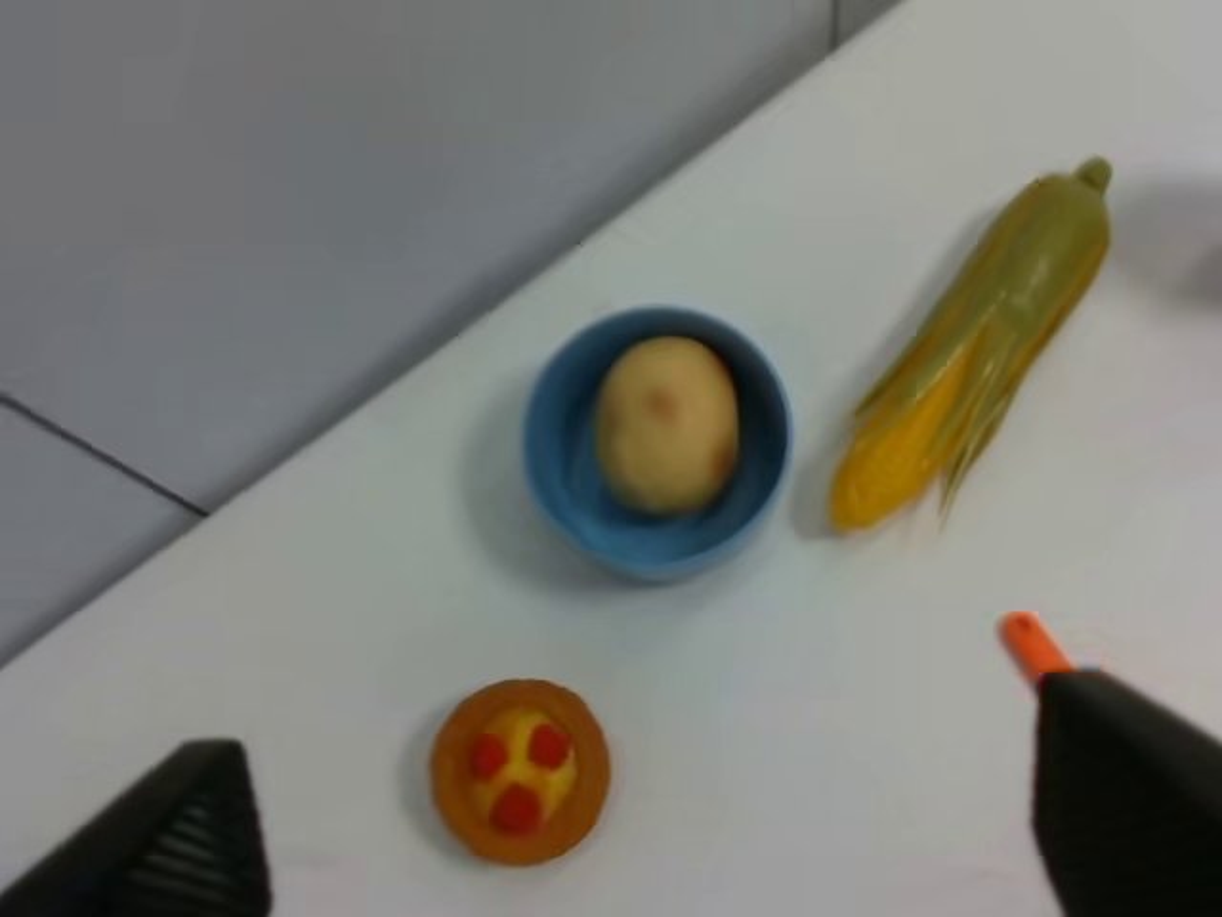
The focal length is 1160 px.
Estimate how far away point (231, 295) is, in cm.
46.6
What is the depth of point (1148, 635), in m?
0.472
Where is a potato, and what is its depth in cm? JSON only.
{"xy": [667, 423], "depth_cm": 45.4}
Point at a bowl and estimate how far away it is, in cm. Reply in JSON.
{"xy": [564, 493], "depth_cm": 50.2}
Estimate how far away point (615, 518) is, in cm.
50.3
